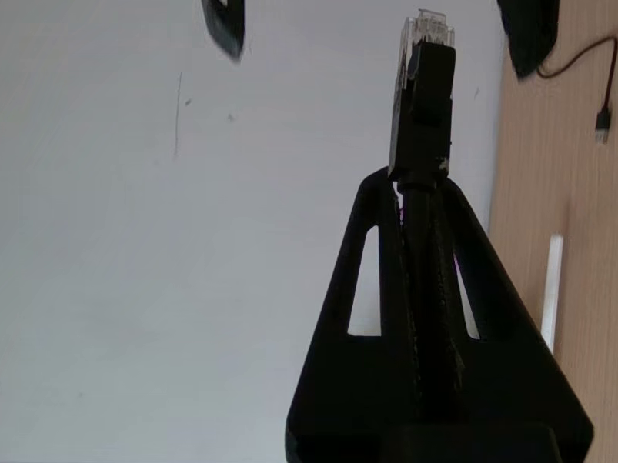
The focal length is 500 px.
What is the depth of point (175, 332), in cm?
51.1
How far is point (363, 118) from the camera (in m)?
0.579
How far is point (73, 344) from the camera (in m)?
0.490
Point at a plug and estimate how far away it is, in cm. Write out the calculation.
Pixel: (605, 111)
Opposite edges: (599, 143), (606, 106)
Span in the image = √((606 - 599)² + (143 - 106)²) = 38 px
Physical span ≈ 3.3 cm
Distance from the camera = focal length · physical span / span in the image = 500 · 3.3 / 38 = 43.4 cm
